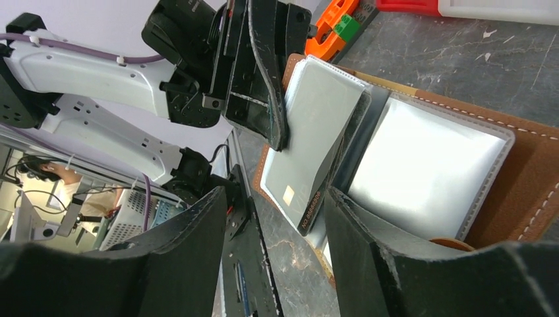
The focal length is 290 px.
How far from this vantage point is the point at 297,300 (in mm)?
318

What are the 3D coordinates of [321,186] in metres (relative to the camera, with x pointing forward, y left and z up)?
(0.149, -0.023, -0.014)

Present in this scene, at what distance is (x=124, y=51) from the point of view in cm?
69.4

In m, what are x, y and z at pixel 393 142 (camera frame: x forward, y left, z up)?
(0.120, -0.049, 0.007)

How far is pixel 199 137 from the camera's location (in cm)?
85.0

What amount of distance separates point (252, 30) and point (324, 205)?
13.7cm

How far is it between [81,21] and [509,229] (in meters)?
0.836

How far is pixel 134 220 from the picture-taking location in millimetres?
825

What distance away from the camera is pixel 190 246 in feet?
0.287

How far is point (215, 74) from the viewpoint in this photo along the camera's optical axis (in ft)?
0.780

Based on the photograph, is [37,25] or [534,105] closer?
[534,105]

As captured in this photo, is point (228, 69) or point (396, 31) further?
point (396, 31)

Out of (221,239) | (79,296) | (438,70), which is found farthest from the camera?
(438,70)

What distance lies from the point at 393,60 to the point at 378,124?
26.5cm

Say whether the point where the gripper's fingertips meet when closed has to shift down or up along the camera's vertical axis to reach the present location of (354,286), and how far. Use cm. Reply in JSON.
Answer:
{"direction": "down", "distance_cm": 2.4}

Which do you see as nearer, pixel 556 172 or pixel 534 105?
pixel 556 172

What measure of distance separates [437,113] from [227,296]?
0.438 m

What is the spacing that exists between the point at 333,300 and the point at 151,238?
0.797 feet

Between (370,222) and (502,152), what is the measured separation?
47 mm

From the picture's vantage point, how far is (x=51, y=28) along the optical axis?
0.639 meters

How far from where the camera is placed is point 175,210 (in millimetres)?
897

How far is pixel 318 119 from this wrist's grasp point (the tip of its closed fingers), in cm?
4.5

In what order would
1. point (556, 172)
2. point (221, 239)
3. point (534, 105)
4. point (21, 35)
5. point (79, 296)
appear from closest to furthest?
1. point (79, 296)
2. point (556, 172)
3. point (221, 239)
4. point (534, 105)
5. point (21, 35)

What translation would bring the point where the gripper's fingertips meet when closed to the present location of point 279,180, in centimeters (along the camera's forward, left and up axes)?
(3.5, -0.3, 0.3)

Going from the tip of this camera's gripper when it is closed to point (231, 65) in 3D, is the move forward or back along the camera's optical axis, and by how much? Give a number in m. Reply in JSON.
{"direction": "forward", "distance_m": 0.088}

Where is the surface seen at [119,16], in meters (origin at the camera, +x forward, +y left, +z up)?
(0.660, 0.370, 0.333)

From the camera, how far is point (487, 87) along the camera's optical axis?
23.1cm
